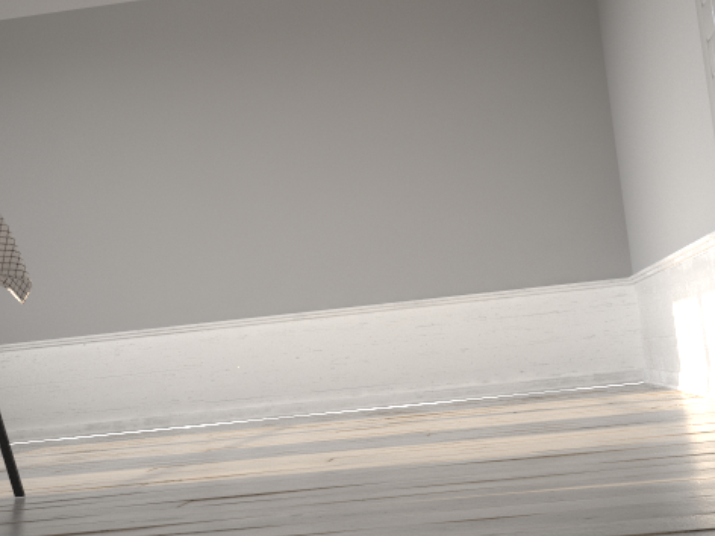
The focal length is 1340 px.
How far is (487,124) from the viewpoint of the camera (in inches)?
311

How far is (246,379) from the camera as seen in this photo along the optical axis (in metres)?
7.95

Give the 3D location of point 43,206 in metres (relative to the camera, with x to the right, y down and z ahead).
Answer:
(-1.93, -0.38, 8.15)

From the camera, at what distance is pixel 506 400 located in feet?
23.0

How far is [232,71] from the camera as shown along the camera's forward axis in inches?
318

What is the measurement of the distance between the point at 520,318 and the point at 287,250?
1.42 m

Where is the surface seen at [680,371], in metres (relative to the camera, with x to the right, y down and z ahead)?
(1.48, 0.47, 6.25)

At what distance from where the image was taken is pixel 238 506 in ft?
9.01

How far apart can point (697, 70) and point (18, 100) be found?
4742 millimetres

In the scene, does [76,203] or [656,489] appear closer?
[656,489]

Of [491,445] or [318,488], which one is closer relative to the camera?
[318,488]

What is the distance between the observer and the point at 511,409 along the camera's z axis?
591 centimetres

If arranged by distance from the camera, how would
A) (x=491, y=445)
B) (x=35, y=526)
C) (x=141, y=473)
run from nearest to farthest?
(x=35, y=526)
(x=491, y=445)
(x=141, y=473)

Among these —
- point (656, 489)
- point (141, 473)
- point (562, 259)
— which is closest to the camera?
point (656, 489)

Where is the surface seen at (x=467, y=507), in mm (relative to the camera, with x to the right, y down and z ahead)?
(186, 409, 2324)

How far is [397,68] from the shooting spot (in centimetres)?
798

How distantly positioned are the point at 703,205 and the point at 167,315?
3.87 metres

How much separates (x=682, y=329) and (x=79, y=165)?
389 centimetres

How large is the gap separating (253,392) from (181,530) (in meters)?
5.57

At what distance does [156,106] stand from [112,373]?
1640mm

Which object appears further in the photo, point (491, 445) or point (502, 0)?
point (502, 0)

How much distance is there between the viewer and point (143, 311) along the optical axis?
8049mm

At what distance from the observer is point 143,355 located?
8.02m
